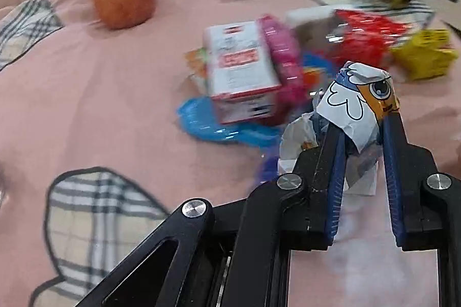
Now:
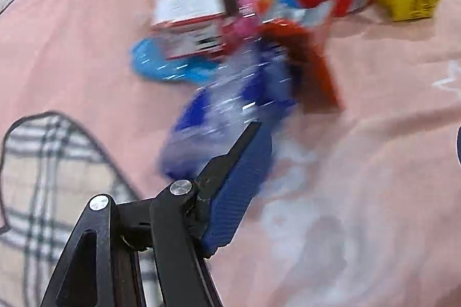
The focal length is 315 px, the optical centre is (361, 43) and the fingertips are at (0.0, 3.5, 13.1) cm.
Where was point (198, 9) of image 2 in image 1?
[253, 81]
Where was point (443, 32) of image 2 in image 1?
[458, 87]
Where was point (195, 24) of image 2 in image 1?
[251, 95]
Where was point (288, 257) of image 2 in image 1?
[347, 288]
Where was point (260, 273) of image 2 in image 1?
[326, 303]
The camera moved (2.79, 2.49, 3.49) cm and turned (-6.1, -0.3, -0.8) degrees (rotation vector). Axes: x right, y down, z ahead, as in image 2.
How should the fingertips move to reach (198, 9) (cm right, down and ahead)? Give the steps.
In image 1: (253, 81)
Lens distortion: too large to triangulate
Depth ≈ 18.0 cm
Right of the camera ≈ -10.3 cm
Down from the camera ≈ -2.1 cm
From the fingertips = (right, down, depth) - fingertips = (-10.3, -2.1, 18.0) - (0.0, 3.5, 13.1) = (-10.3, -5.6, 4.9) cm
Between the fingers? no
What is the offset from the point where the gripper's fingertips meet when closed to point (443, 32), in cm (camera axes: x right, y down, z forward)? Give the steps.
In image 1: (458, 87)
Lens distortion: too large to triangulate
Depth ≈ 29.4 cm
Right of the camera ≈ 7.9 cm
Down from the camera ≈ -1.1 cm
From the fingertips = (right, down, depth) - fingertips = (7.9, -1.1, 29.4) - (0.0, 3.5, 13.1) = (7.9, -4.6, 16.3) cm
Between the fingers? no
